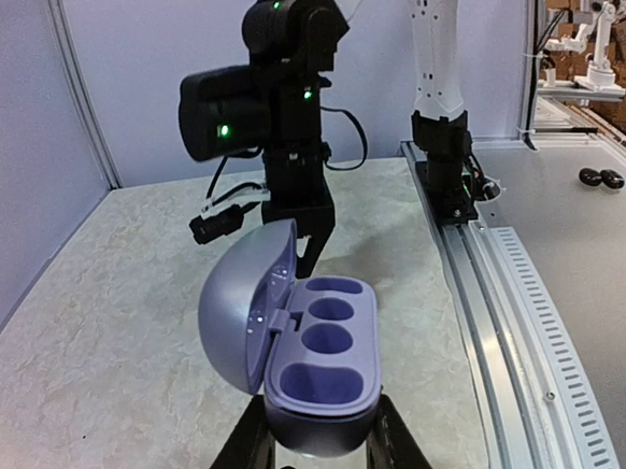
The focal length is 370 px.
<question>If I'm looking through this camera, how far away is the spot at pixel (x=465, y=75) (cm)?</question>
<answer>Approximately 66.8 cm.</answer>
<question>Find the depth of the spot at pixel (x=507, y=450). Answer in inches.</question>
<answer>It's about 10.2 in away.</answer>
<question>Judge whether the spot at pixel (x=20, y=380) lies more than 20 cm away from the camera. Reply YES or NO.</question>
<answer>YES</answer>
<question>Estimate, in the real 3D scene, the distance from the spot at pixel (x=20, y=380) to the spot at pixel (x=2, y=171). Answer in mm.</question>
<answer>That's roughly 392 mm.</answer>
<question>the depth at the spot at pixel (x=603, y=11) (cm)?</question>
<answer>About 56.0 cm from the camera.</answer>
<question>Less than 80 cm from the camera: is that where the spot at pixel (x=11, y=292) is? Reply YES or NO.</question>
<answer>YES</answer>
